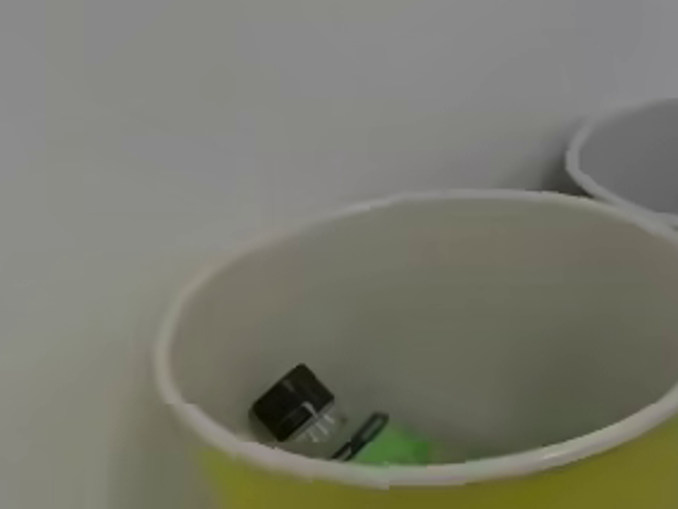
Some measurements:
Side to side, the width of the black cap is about 3.4 centimetres.
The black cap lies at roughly 43.2 centimetres from the camera.
